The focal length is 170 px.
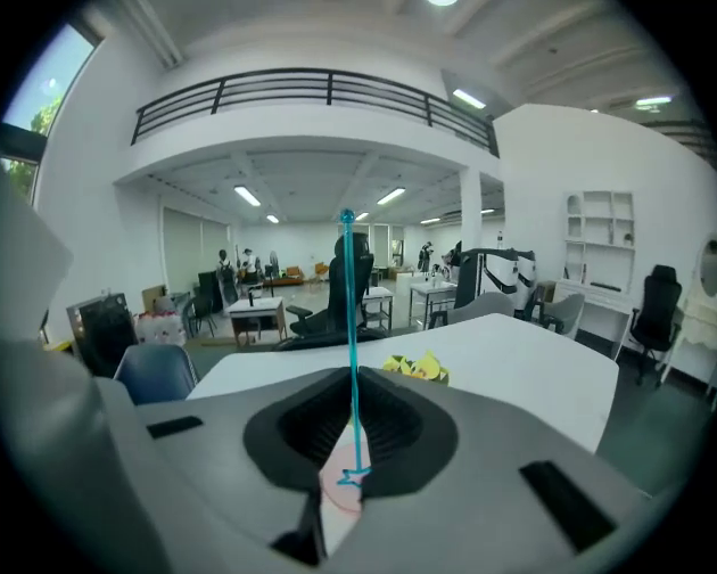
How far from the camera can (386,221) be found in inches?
186.93

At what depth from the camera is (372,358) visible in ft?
1.52

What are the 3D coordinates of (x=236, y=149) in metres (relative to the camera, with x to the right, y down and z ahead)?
(-1.459, -1.638, 1.439)

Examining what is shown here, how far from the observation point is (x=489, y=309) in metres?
0.95

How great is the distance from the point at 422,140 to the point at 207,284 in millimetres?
5029

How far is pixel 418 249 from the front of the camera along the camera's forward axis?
16.989ft

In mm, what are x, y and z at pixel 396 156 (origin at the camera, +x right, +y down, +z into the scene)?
(599, -2024, 2249)

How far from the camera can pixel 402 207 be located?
4606 mm

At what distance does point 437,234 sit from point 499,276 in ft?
12.98

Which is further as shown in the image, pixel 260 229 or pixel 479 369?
pixel 260 229

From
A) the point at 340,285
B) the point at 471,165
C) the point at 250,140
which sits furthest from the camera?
the point at 471,165

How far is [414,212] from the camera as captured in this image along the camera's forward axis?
4.67 meters

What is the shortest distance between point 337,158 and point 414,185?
1.83 m

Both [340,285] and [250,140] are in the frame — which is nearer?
[340,285]

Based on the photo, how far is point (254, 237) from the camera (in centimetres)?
481.2

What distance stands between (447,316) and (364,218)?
416.9 centimetres

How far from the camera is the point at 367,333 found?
546mm

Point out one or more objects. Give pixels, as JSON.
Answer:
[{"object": "star stick", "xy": [351, 304]}]
